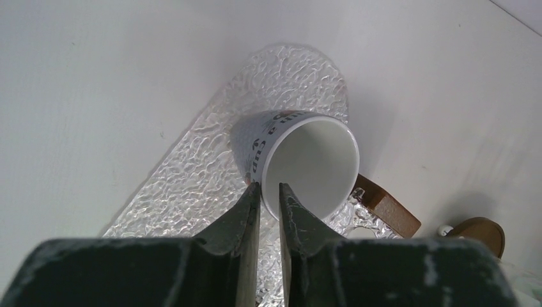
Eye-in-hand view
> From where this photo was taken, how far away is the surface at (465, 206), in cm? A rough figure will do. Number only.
34
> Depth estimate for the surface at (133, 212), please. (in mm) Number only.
228
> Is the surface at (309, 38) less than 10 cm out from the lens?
No
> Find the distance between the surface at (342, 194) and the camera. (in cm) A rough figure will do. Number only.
17
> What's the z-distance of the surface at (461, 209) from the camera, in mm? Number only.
343
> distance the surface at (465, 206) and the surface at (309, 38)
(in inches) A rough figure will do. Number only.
12
